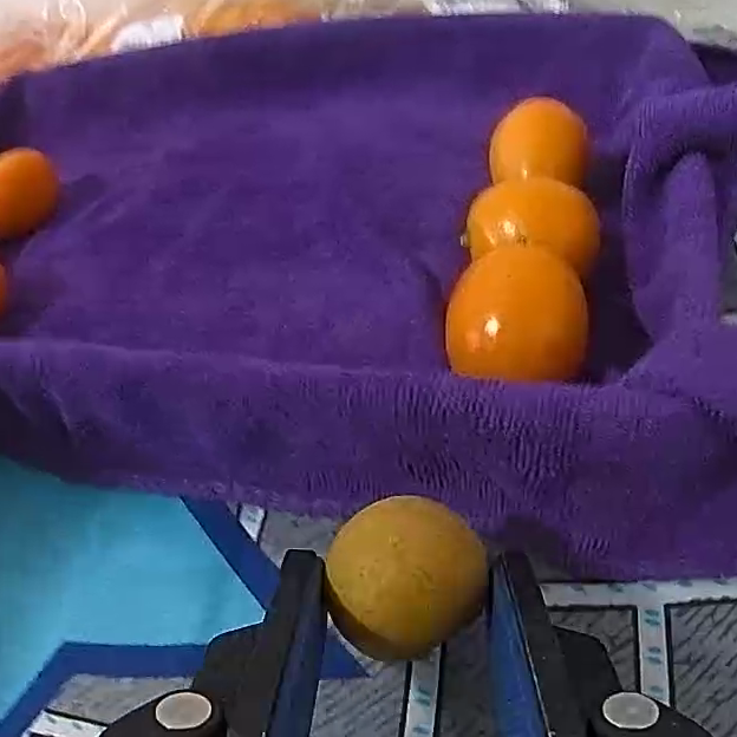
> Compared to the purple towel at (224, 317), is the yellow-green round fruit at (408, 573) more to the left or to the right in this photo?
Right.
> With an aperture of 6 centimeters, is the gripper too narrow for the yellow-green round fruit at (408, 573)?
No.
> In comparison to the purple towel at (224, 317), how is the yellow-green round fruit at (408, 573) placed relative to the camera: closer or farther?
Closer.
> In the displayed image, does the yellow-green round fruit at (408, 573) lie down or up relative to the purple towel at (224, 317)?
Down.
